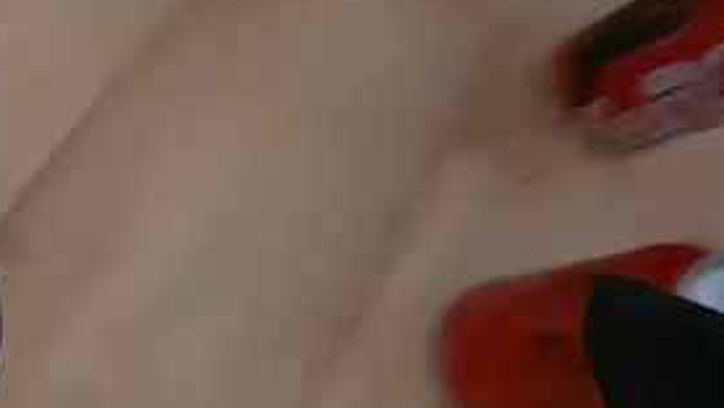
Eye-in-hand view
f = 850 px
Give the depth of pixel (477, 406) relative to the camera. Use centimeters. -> 34.2
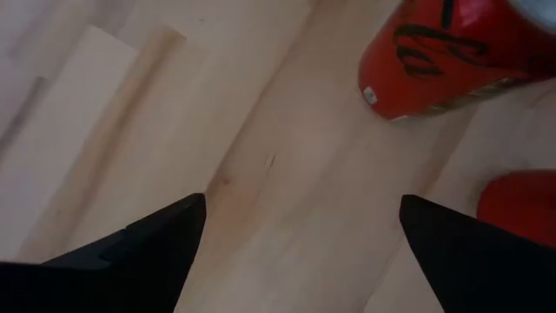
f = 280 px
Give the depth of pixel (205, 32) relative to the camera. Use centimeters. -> 20.2
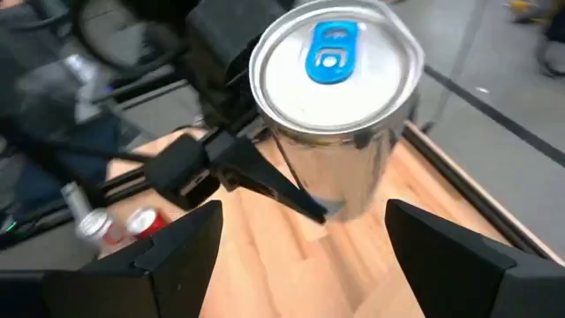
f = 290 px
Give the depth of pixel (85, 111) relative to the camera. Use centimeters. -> 114.8
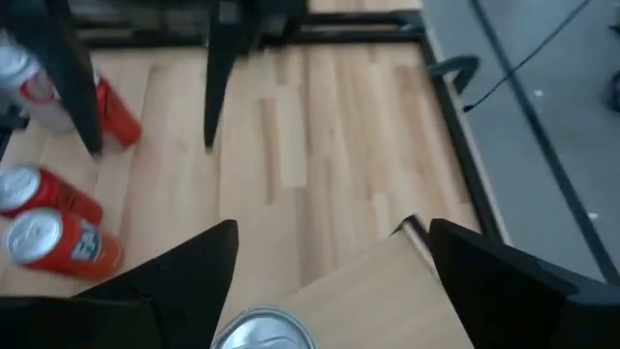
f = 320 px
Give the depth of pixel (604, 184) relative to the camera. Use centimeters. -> 152.2
